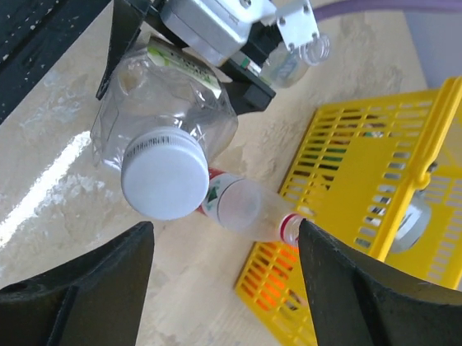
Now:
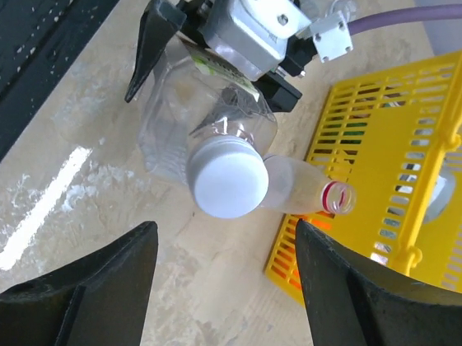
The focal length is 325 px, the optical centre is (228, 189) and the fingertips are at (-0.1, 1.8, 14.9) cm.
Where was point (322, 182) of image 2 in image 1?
[284, 212]
